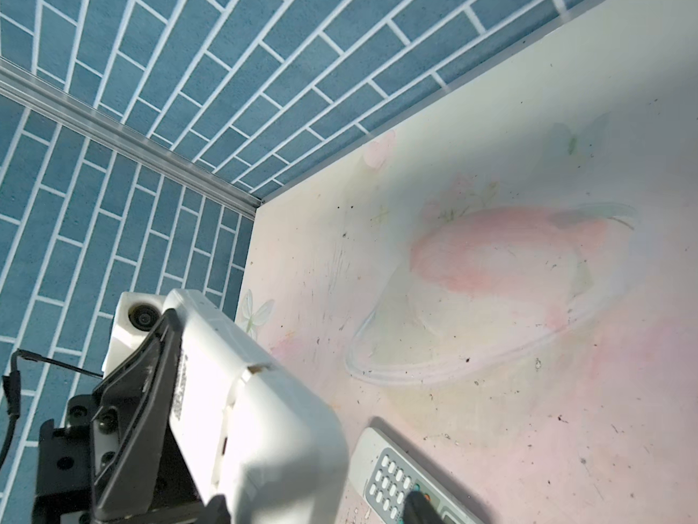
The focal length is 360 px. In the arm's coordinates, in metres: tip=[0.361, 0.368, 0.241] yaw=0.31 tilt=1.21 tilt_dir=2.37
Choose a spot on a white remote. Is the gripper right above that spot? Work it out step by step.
White remote: at (386, 473)
Where the gripper would land: (307, 512)
Error right in the image ~ -0.144 m, after correcting for the viewing angle (in raw pixels, the point is right of the landing spot)
Error up in the image ~ 0.032 m
Image right, in the arm's axes = (cos(yaw), sin(yaw)) = (cos(0.31), sin(0.31)) = (0.952, 0.305)
Image up, in the arm's axes = (-sin(yaw), cos(yaw)) = (-0.305, 0.952)
Move = error right * image right + error up * image up = -0.144 * (0.952, 0.305) + 0.032 * (-0.305, 0.952) = (-0.147, -0.013) m
New position = tip + move = (0.361, 0.368) + (-0.147, -0.013) = (0.214, 0.355) m
Length of the move = sqrt((-0.147)**2 + (-0.013)**2) = 0.148 m
Lined up (within 0.02 m)? 0.148 >= 0.02, so no
